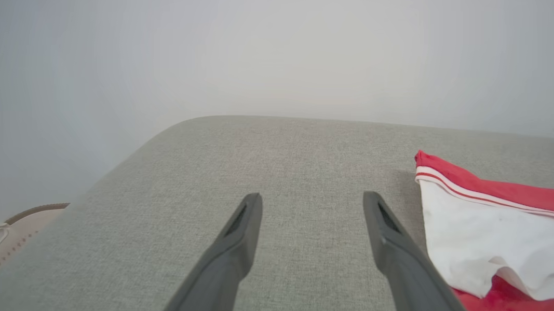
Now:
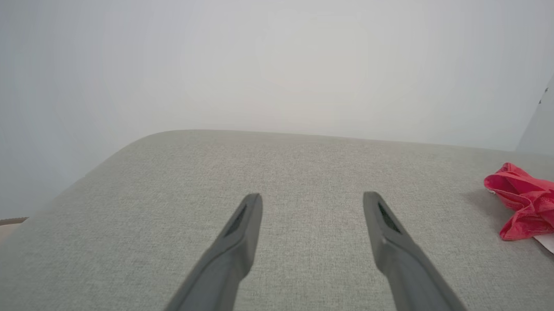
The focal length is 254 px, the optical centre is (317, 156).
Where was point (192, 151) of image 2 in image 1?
[227, 140]
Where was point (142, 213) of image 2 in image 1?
[173, 214]
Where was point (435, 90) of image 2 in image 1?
[498, 69]
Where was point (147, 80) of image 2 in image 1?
[179, 63]
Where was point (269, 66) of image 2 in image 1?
[306, 44]
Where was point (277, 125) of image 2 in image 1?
[313, 109]
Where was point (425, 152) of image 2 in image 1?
[493, 144]
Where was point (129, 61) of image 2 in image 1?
[160, 43]
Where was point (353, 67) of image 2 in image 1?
[402, 42]
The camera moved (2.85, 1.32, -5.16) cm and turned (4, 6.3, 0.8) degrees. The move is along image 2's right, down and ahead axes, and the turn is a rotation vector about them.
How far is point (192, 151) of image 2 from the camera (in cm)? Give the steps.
In image 1: (227, 140)
Lens distortion: small
With the camera's turn undone = (227, 140) rotated by (-4, -6.3, -0.8) degrees = (194, 159)
Shift in y = 159 − 151 = 8 px, too small to triangulate
Depth ≈ 43.4 cm
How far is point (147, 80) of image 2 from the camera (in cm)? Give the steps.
In image 1: (179, 63)
Lens distortion: small
With the camera's turn undone = (179, 63) rotated by (-4, -6.3, -0.8) degrees = (143, 79)
Shift in x = 143 − 147 = -4 px, too small to triangulate
Depth ≈ 62.9 cm
